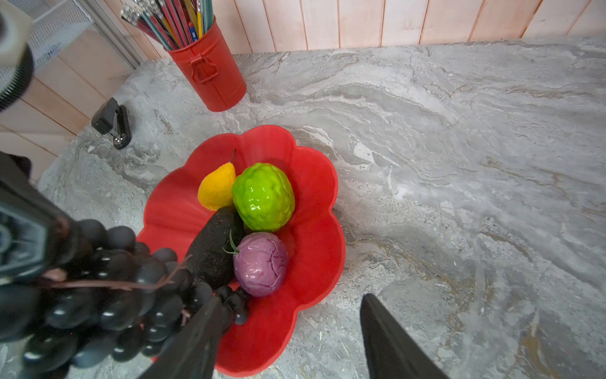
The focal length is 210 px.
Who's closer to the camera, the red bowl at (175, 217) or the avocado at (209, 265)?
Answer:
The avocado
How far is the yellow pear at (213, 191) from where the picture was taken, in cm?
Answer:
About 26.0cm
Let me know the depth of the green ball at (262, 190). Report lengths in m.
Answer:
About 0.214m
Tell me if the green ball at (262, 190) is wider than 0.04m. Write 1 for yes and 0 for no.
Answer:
1
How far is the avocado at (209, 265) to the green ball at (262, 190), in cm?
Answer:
About 8.6cm
